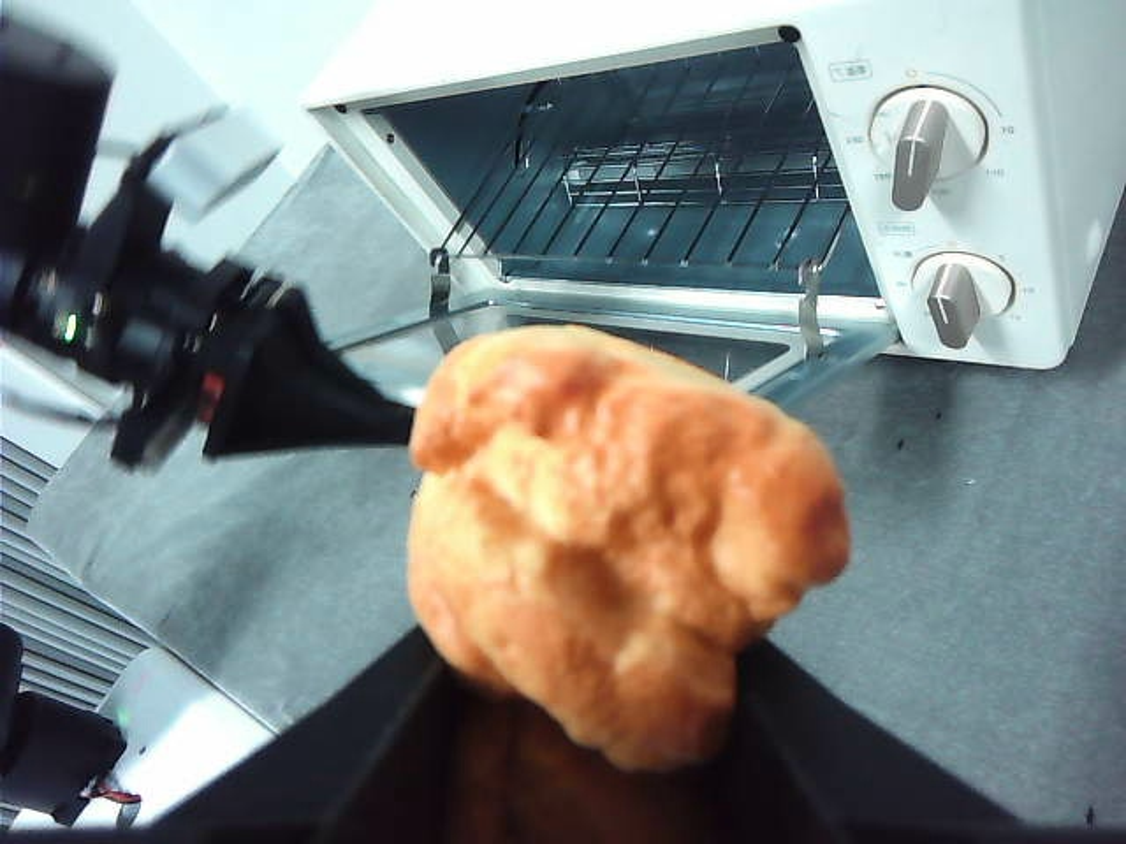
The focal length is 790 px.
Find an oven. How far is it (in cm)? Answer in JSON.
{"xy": [1056, 211], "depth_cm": 27.0}
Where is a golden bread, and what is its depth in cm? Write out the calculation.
Location: (616, 517)
Opposite edges: (417, 420), (765, 627)
Span in the image = √((765 − 417)² + (627 − 420)²) = 405 px
Physical span ≈ 4.4 cm
Distance = focal length × physical span / span in the image = 790 × 4.4 / 405 = 8.6 cm
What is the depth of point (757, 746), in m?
0.082
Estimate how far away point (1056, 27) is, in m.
0.233
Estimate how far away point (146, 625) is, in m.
0.581
